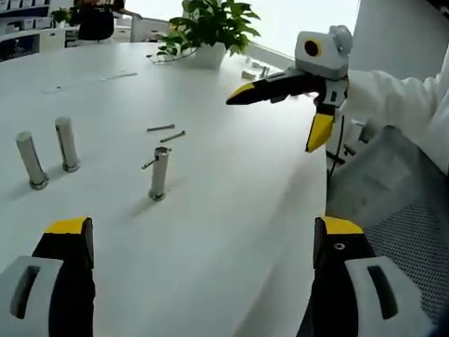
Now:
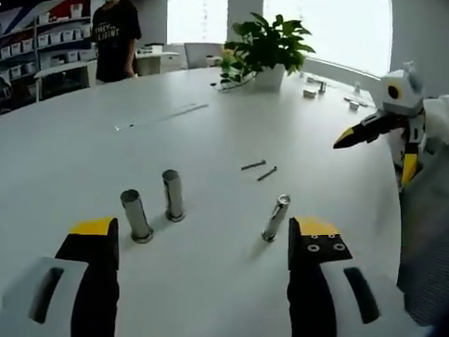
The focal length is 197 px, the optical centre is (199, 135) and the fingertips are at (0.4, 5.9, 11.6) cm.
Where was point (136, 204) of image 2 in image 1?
[28, 145]
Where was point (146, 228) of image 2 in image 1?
[40, 174]
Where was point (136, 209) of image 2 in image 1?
[28, 150]
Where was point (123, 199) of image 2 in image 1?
[17, 140]
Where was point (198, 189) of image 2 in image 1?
[100, 145]
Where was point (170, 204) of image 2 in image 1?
[64, 154]
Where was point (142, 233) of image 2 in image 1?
[36, 179]
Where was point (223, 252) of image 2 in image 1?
[105, 205]
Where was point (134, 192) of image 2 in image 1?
[27, 134]
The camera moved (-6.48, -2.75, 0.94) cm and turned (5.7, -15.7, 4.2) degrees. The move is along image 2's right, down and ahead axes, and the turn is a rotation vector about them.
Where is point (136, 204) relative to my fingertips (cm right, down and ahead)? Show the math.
Same point in image 1: (28, 145)
Lens distortion: significant, but it mostly cancels in the depth
Corrected for the turn = (28, 145) rotated by (-5.7, 15.7, -4.2) degrees = (106, 170)
Disparity in y = 170 - 204 = -34 px
Pixels from centre = 170 - 135 = 35 px
Depth = (focal length * move down - pixels from centre * move ahead) / disparity = (197 * (-2.75) - 35 * 0.94) / (-34) = (-541.75 - 32.9) / (-34) = -574.65 / (-34) = 16.9 cm
Right of the camera ≈ -5.9 cm
Down from the camera ≈ 6.4 cm
Offset = (right, down, depth) - fingertips = (-5.9, 6.4, 16.9) - (0.4, 5.9, 11.6) = (-6.3, 0.5, 5.3) cm
Would closing now pinch that exact spot? no
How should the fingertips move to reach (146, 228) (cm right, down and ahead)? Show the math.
Same point in image 1: (40, 174)
Lens distortion: significant, but it mostly cancels in the depth
Corrected for the turn = (40, 174) rotated by (-5.7, 15.7, -4.2) degrees = (115, 196)
Disparity in y = 196 - 228 = -32 px
Pixels from centre = 196 - 135 = 61 px
Depth = (focal length * move down - pixels from centre * move ahead) / disparity = (197 * (-2.75) - 61 * 0.94) / (-32) = (-541.75 - 57.34) / (-32) = -599.09 / (-32) = 18.7 cm
Right of the camera ≈ -5.7 cm
Down from the camera ≈ 9.9 cm
Offset = (right, down, depth) - fingertips = (-5.7, 9.9, 18.7) - (0.4, 5.9, 11.6) = (-6.1, 4.0, 7.1) cm
Would closing now pinch that exact spot? no
